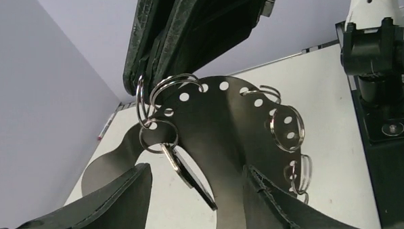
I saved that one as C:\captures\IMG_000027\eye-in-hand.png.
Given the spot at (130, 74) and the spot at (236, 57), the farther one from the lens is the spot at (236, 57).
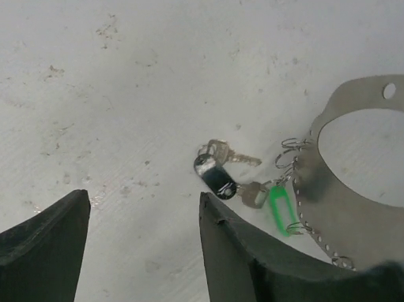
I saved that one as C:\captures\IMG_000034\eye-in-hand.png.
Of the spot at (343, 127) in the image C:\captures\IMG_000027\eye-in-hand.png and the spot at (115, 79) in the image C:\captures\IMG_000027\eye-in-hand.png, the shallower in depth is the spot at (343, 127) in the image C:\captures\IMG_000027\eye-in-hand.png.
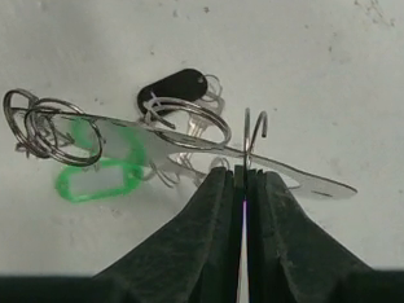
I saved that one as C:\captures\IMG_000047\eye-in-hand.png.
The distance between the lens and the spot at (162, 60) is 359 millimetres.
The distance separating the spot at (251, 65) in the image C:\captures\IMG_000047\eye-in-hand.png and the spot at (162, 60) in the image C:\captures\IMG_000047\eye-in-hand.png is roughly 62 millimetres.
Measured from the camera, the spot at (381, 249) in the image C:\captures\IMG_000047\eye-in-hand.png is 391 millimetres away.
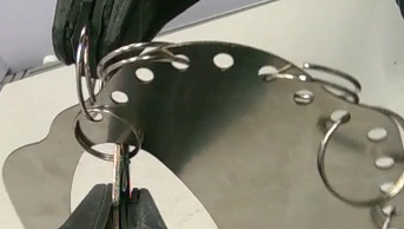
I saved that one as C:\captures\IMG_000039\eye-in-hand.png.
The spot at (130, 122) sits 126 millimetres from the camera.
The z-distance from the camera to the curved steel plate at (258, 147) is 123 millimetres.
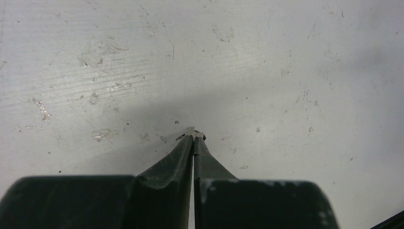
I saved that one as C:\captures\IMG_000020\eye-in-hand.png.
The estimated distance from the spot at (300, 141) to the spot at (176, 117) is 159 millimetres.
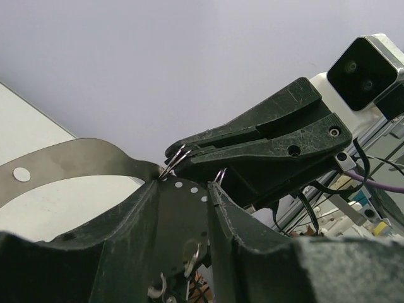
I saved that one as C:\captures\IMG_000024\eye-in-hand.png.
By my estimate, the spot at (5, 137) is 526 millimetres from the camera.
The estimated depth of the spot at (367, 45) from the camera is 188 millimetres.
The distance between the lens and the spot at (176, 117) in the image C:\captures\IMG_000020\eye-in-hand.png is 203 millimetres.
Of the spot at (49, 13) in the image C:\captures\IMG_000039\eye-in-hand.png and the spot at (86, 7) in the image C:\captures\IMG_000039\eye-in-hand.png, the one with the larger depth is the spot at (49, 13) in the image C:\captures\IMG_000039\eye-in-hand.png.
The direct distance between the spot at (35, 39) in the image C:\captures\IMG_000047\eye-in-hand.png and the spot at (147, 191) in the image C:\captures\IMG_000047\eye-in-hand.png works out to 111 millimetres.
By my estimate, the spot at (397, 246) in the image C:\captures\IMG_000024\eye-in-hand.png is 33 millimetres from the camera.
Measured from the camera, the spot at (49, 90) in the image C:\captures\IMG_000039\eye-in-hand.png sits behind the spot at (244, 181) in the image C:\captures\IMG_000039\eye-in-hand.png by 740 millimetres.
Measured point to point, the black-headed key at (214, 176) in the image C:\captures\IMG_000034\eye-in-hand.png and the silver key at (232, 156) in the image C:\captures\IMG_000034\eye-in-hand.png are 26 millimetres apart.
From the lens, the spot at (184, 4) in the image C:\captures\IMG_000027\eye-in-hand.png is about 122 millimetres away.
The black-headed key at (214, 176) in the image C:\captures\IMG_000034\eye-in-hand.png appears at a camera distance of 326 millimetres.
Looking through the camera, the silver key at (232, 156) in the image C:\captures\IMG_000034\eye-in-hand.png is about 333 millimetres away.
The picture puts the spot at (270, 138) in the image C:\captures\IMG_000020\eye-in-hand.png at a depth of 240 millimetres.
